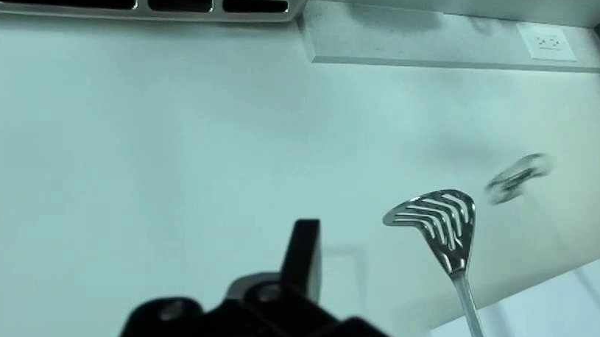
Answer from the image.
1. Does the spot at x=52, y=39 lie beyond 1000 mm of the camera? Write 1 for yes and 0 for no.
0
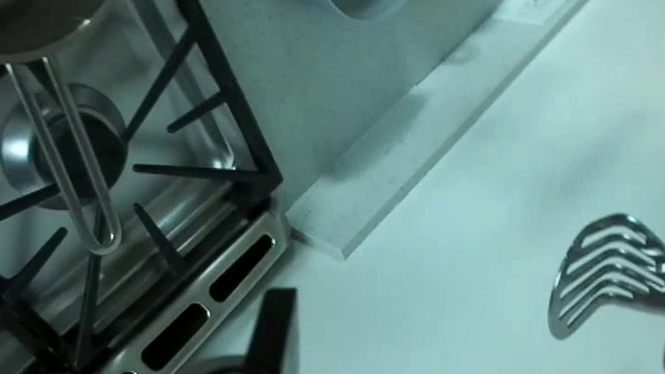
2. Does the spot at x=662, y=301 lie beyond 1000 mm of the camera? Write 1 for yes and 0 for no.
0
